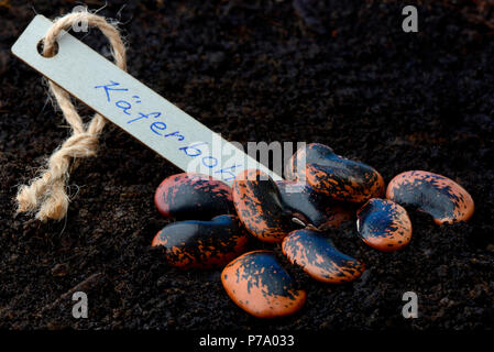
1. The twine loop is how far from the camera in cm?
21.3 cm.
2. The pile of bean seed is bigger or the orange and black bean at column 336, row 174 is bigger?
The pile of bean seed.
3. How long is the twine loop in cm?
5.3 cm.
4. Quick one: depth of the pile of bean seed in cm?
19.9 cm.
